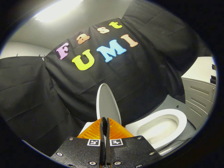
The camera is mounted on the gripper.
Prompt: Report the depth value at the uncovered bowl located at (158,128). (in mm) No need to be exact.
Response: 355 mm

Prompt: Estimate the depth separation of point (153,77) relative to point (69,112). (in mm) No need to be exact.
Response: 150 mm

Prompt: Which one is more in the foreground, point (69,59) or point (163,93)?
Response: point (69,59)

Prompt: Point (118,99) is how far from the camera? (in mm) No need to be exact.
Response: 1066 mm

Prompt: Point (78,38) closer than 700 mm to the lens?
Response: no

